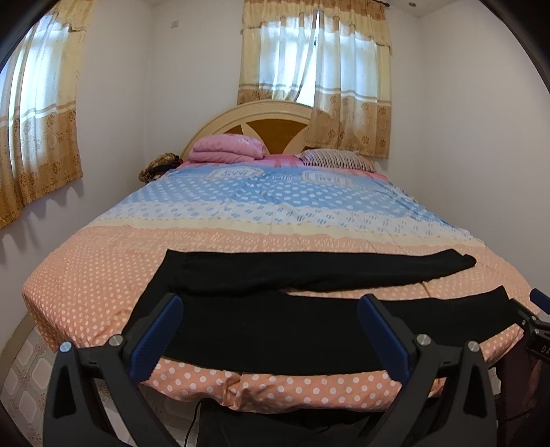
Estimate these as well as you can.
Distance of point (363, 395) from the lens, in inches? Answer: The camera is 9 in from point (363, 395).
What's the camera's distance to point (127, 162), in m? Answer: Point (127, 162) sits about 1.68 m away.
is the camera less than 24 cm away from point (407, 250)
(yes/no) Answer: no
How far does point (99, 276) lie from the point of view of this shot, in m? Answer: Close to 0.39 m.
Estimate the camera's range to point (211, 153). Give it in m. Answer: It's roughly 1.51 m from the lens.
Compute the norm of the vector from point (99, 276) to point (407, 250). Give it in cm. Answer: I'd say 86 cm.
